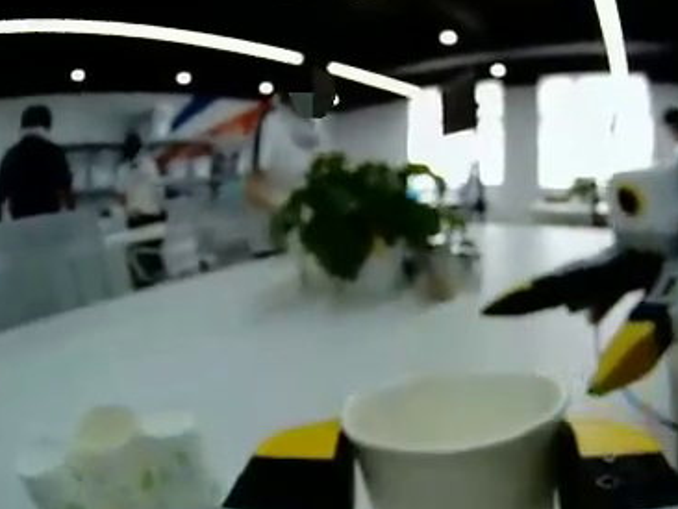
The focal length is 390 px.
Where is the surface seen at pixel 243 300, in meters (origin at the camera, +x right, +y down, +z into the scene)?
(-0.220, 0.102, 0.882)

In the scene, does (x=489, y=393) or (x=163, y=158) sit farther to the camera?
(x=163, y=158)

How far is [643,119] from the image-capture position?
11.947ft

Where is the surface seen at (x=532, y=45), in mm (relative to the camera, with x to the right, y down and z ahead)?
(2125, -2515, 3783)

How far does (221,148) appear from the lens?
532.3 centimetres

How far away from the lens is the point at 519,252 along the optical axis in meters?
1.165

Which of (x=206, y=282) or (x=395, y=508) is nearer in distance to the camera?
(x=395, y=508)

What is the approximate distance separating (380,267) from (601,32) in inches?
173.28

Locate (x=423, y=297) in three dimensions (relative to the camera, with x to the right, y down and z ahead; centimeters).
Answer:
(17.2, 8.8, 79.9)

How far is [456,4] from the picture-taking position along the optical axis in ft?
11.033

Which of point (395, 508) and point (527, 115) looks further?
point (527, 115)

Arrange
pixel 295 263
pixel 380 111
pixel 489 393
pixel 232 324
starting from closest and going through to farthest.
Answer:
pixel 489 393
pixel 232 324
pixel 295 263
pixel 380 111

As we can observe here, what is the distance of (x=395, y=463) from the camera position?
0.086m

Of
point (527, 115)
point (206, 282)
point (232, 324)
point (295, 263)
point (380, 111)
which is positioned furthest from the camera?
point (380, 111)

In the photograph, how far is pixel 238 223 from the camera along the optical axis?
113.77 inches

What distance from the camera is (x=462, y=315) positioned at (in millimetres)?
671

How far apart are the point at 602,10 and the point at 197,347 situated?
3.597 metres

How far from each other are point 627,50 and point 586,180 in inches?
67.87

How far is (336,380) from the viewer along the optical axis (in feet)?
1.592

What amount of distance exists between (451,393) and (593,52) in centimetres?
489.2

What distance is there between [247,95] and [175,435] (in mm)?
5918

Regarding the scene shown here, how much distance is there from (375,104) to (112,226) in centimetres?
428.4

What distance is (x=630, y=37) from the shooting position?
3.000 m
